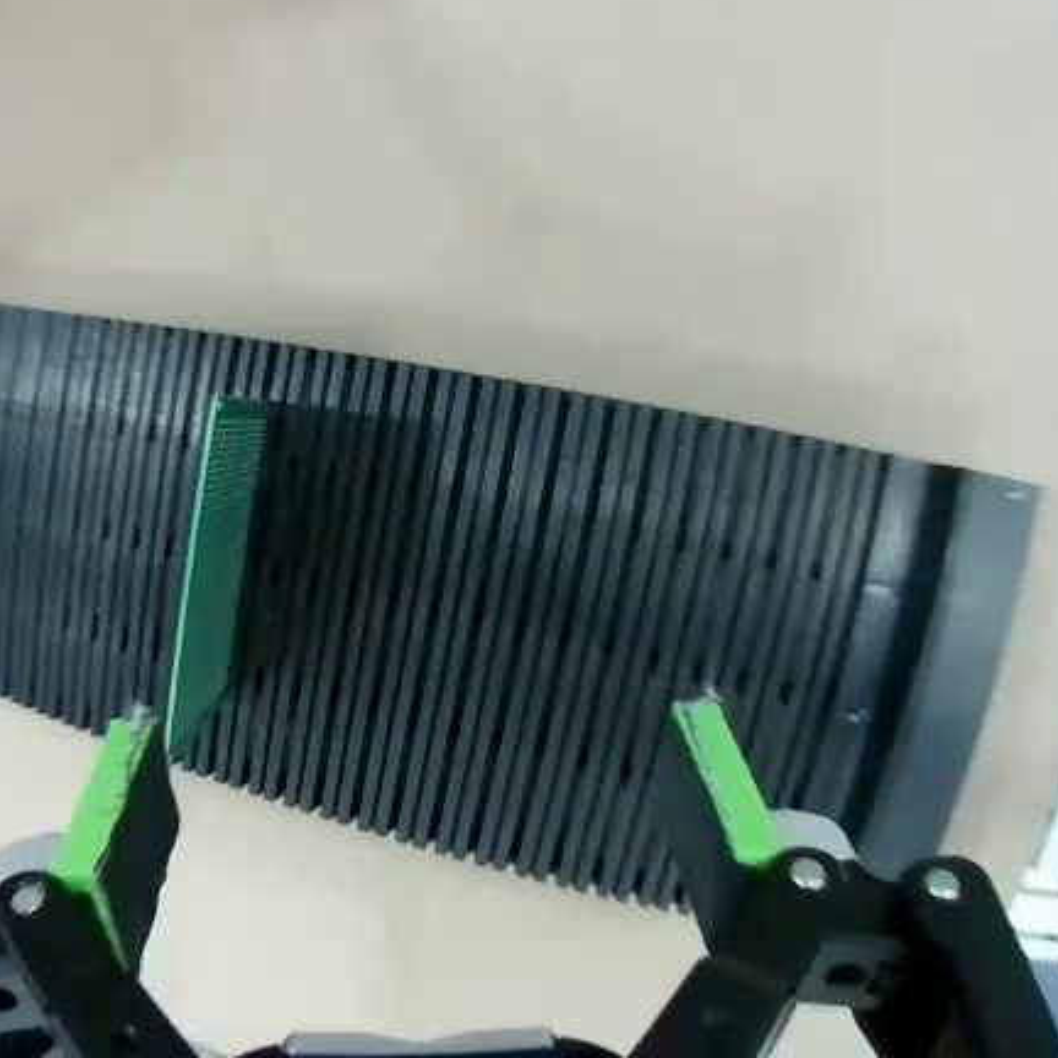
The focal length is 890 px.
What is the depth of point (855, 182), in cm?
29.1
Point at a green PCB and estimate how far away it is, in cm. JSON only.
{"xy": [236, 427], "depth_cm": 29.5}
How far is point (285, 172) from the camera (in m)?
0.35
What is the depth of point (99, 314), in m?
0.38
